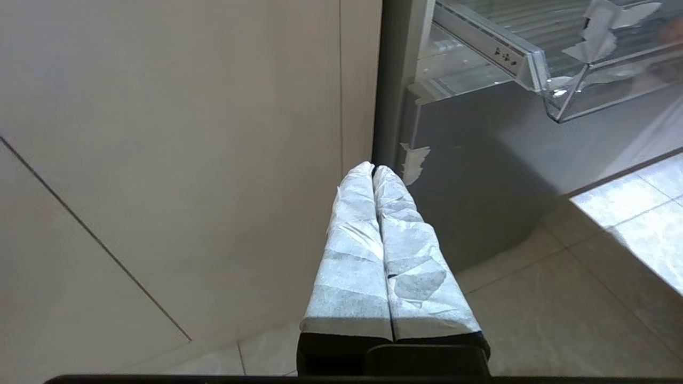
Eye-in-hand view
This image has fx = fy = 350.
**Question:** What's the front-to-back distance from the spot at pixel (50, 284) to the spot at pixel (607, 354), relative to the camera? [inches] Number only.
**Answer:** 15.6

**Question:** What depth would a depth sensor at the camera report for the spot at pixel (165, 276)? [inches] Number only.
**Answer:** 28.6

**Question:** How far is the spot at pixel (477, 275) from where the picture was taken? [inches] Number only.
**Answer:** 47.0

